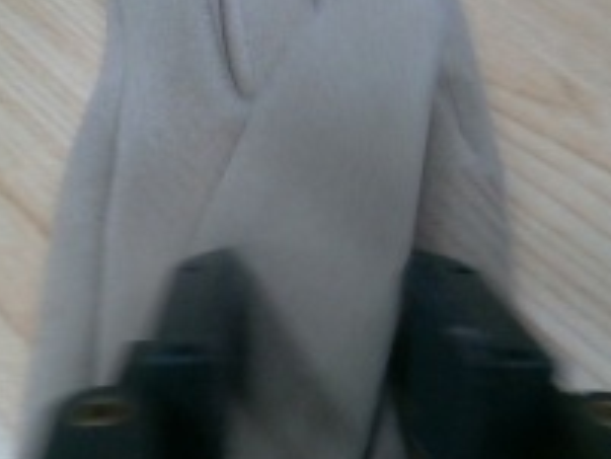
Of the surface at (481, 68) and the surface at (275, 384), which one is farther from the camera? The surface at (481, 68)
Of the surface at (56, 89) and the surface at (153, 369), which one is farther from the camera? The surface at (56, 89)
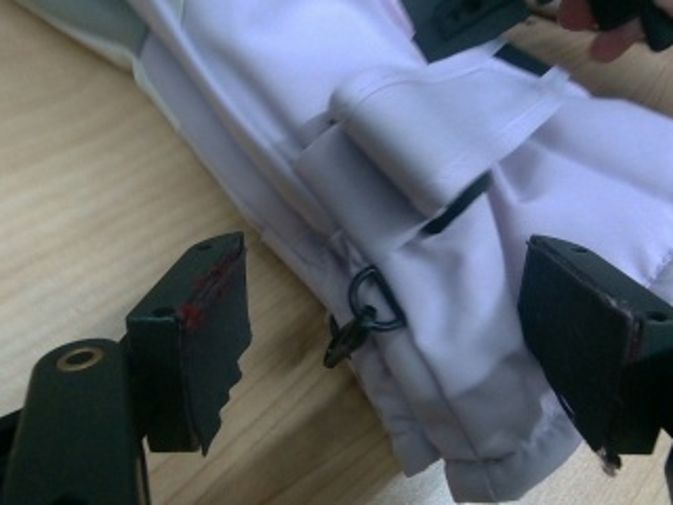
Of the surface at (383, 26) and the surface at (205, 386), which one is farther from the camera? The surface at (383, 26)
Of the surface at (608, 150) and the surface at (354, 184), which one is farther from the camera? The surface at (608, 150)
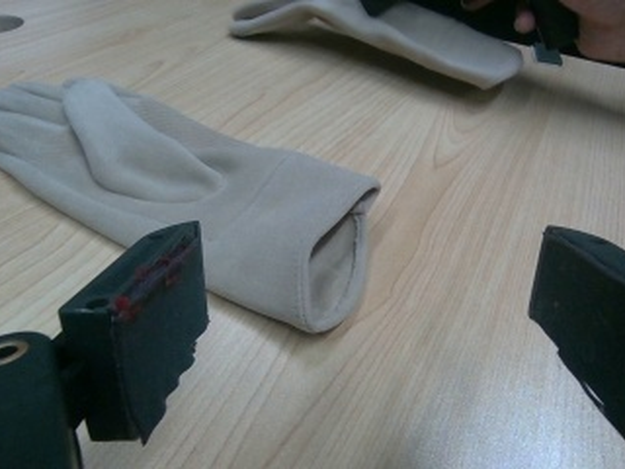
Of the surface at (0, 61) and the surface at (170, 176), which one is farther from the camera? The surface at (0, 61)
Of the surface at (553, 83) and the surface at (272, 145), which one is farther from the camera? The surface at (553, 83)
